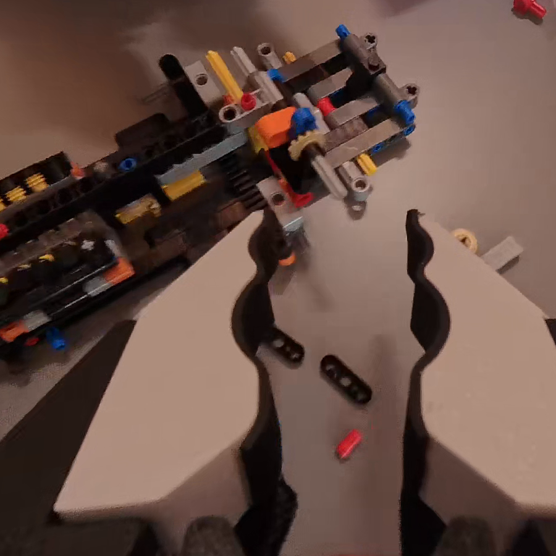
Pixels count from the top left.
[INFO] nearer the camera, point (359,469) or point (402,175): point (359,469)
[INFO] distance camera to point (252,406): 3.0 inches
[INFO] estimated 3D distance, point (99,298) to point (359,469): 4.5 inches
